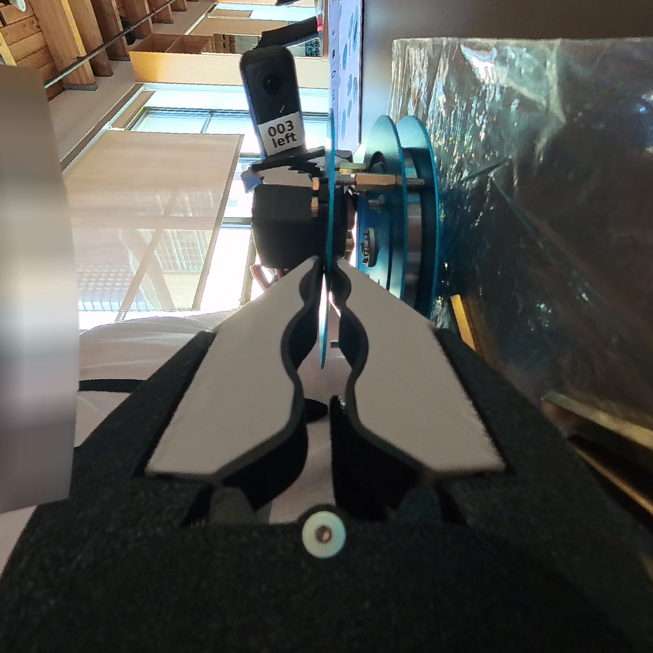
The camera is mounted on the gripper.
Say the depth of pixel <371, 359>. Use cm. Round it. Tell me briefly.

Close to 9 cm.

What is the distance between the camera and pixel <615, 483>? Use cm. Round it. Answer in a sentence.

The camera is 7 cm from pixel <615, 483>.

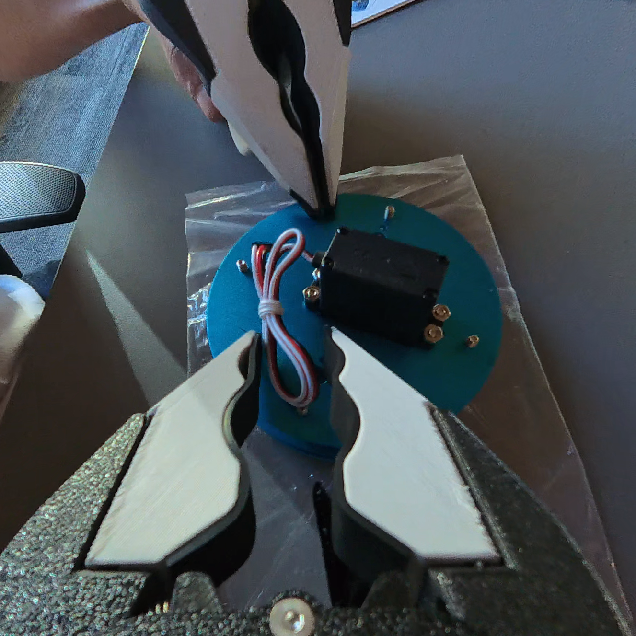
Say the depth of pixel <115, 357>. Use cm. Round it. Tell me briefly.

Close to 20 cm.

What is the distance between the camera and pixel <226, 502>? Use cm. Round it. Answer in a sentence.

The camera is 7 cm from pixel <226, 502>.

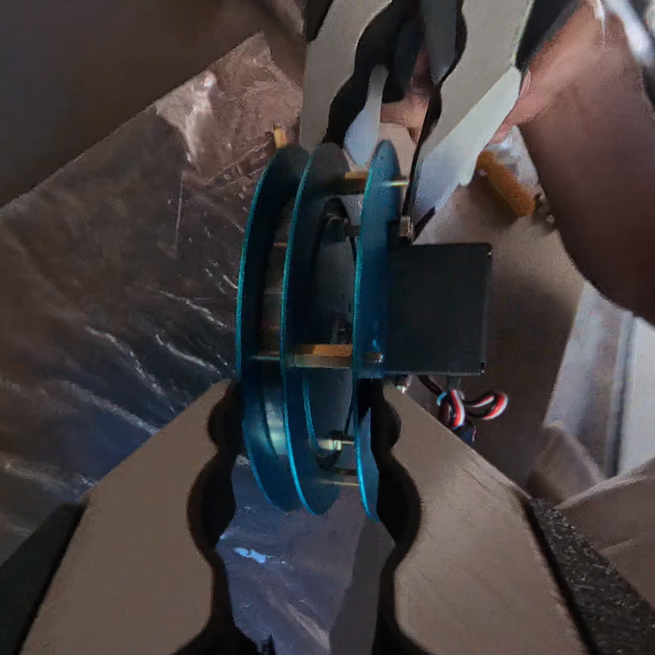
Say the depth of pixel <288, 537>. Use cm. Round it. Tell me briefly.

Close to 20 cm.

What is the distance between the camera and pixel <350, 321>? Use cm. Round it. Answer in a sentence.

The camera is 17 cm from pixel <350, 321>.

